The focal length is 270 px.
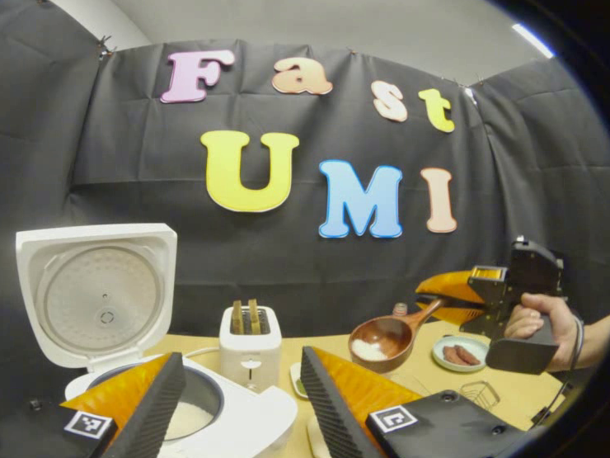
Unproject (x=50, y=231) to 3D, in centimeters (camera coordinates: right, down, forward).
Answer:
(-31.1, -0.1, 21.3)

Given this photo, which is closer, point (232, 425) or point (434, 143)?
point (232, 425)

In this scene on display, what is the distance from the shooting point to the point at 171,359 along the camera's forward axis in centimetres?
11.4

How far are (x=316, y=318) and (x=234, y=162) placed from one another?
0.733 meters

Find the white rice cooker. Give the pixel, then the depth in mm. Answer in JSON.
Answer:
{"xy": [218, 436], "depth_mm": 217}

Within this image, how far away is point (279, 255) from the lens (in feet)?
3.080

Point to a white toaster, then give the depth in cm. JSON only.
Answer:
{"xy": [251, 342], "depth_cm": 49.3}

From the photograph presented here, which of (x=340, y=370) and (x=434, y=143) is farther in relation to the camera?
(x=434, y=143)

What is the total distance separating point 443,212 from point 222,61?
3.918 ft

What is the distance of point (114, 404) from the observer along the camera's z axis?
0.060m

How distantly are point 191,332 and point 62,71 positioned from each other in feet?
4.420

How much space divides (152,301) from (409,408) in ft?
1.481

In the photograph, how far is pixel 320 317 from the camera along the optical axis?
0.980m

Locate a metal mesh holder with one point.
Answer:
[478,392]

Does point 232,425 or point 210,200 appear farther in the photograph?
point 210,200

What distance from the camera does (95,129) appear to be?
2.409 ft

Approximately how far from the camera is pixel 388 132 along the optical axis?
1034 millimetres

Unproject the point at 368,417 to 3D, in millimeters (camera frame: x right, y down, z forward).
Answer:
(30, 76, 72)

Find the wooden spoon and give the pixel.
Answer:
(385, 341)

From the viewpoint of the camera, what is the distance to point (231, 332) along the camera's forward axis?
548 mm

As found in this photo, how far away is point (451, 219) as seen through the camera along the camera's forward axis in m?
1.083
